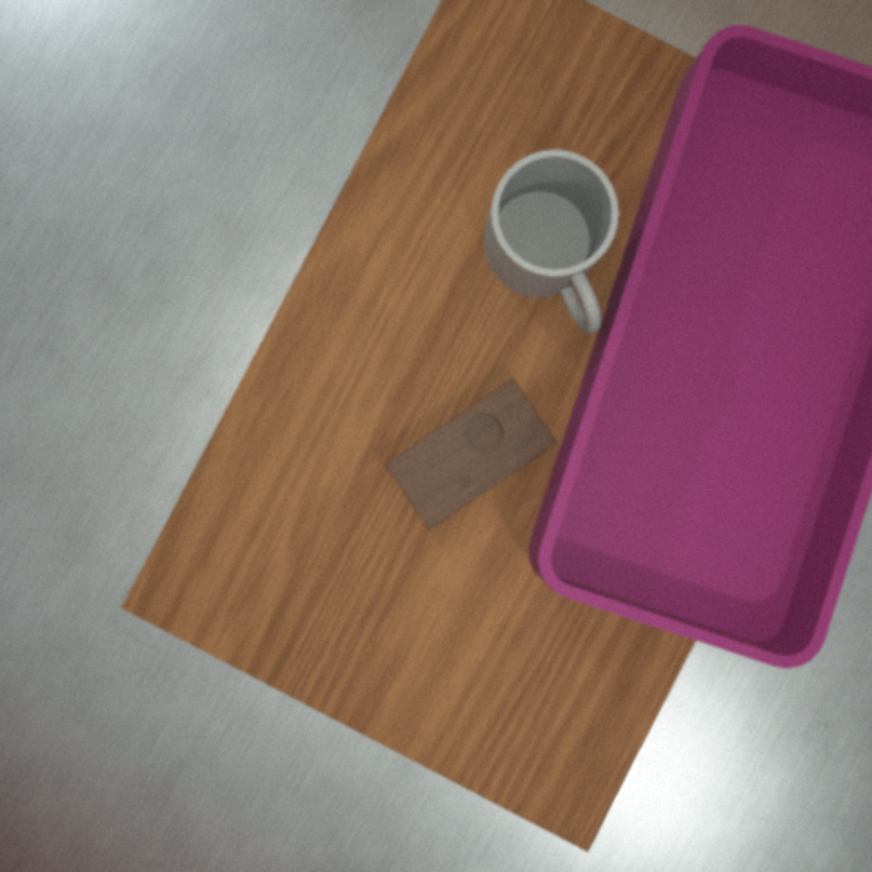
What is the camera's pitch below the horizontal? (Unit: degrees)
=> 88 degrees
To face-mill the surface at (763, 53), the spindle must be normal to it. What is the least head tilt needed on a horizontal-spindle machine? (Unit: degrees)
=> 1 degree
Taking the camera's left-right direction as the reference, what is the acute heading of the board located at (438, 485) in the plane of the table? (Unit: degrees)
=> 34 degrees
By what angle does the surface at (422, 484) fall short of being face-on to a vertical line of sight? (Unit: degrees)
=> 0 degrees
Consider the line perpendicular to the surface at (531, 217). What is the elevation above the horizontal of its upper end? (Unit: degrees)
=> 90 degrees
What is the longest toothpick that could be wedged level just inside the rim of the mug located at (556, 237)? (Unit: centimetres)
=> 7.5 cm
